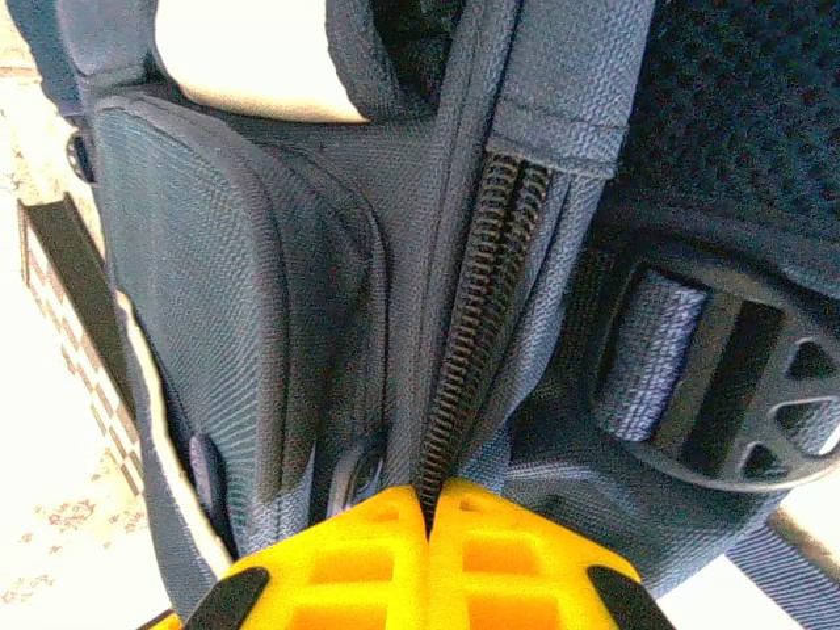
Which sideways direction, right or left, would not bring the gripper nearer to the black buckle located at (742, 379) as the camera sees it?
left
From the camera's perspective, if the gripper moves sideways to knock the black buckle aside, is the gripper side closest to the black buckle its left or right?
right
